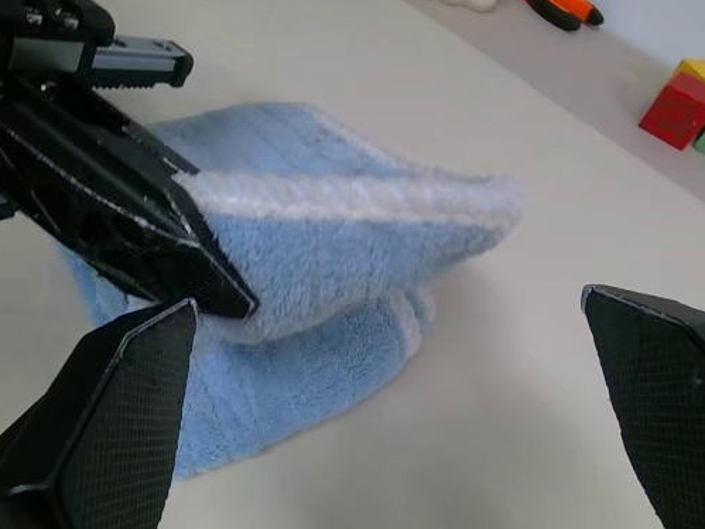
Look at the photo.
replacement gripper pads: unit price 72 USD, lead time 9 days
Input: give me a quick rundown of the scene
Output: A black gripper at the left is holding up part of a blue cloth with white edging over a pale tabletop. Two dark jaws with textured pads show at the lower left and right edges. Some colourful blocks and an orange-and-black item sit near the top right.
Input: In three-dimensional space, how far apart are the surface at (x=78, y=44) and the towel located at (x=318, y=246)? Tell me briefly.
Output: Looks like 3.0 inches.
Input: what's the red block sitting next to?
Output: It's right beside a yellow block and a green one, at the right edge of the view.
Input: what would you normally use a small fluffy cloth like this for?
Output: It's normally used for wiping surfaces or drying things.
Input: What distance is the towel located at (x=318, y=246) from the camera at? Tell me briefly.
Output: It's about 4.7 inches away.
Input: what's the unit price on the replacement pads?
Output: 72 USD
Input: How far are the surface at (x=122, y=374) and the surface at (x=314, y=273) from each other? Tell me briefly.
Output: roughly 2.3 inches
